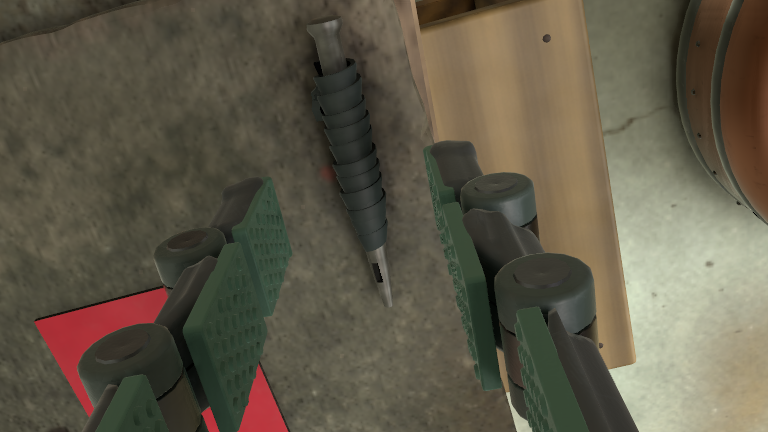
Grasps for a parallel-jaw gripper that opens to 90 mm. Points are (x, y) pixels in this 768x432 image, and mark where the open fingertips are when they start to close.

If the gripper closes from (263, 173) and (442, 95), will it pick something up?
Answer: Yes

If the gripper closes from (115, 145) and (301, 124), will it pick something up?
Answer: No

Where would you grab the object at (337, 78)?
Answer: [[303, 181], [417, 157]]

